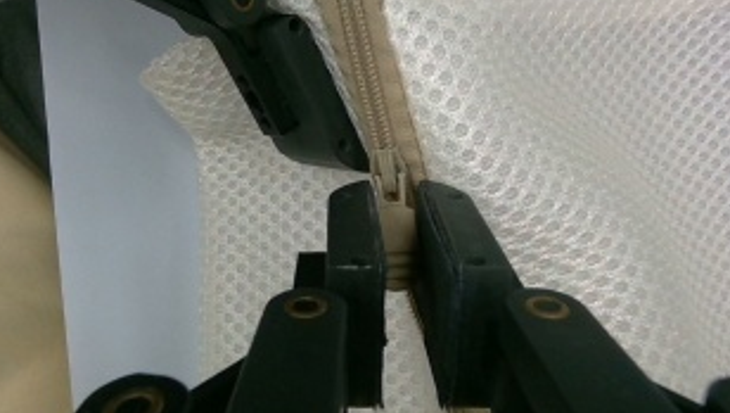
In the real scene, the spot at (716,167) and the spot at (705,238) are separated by 2 centimeters, point to point.
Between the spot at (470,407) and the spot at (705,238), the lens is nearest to the spot at (470,407).
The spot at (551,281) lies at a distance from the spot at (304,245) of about 6 centimeters.
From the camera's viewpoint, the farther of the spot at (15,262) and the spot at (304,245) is the spot at (15,262).
